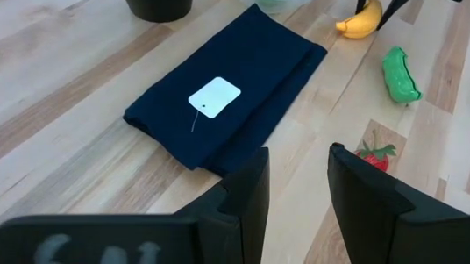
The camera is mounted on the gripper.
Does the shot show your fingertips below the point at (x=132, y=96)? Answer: Yes.
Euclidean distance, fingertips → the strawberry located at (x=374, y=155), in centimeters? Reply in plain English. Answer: Approximately 18.5 centimeters.
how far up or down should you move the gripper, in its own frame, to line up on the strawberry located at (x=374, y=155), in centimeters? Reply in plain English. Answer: The TCP, moving up or down in gripper coordinates to center on the strawberry located at (x=374, y=155), needs to go 7.8 centimeters down.
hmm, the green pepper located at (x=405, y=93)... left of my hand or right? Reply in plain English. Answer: For the green pepper located at (x=405, y=93), it's right.
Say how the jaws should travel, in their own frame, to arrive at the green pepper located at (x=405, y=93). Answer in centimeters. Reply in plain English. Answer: It's 14.6 centimeters right, 4.0 centimeters down and 22.0 centimeters forward.
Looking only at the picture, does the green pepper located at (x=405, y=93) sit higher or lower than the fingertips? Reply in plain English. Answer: In the picture, the green pepper located at (x=405, y=93) appears higher than the fingertips.
